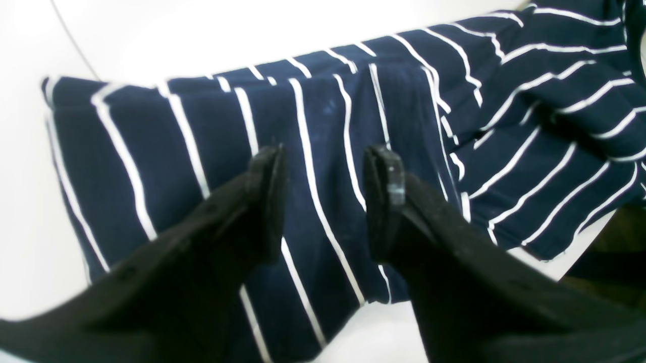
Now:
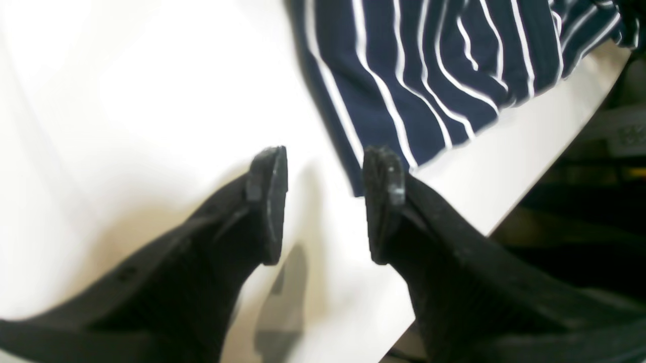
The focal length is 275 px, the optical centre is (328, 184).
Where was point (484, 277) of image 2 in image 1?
on the gripper
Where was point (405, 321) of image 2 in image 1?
hidden
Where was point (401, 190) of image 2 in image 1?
on the gripper
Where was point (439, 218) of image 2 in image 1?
on the gripper
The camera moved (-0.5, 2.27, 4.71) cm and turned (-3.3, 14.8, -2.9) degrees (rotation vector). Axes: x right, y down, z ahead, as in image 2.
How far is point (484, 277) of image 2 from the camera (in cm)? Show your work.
Match in image 1: it moves with the camera, so can't triangulate
Depth ≈ 5.5 cm
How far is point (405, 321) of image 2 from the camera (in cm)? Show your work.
Match in image 1: hidden, so can't triangulate
Depth ≈ 18.2 cm
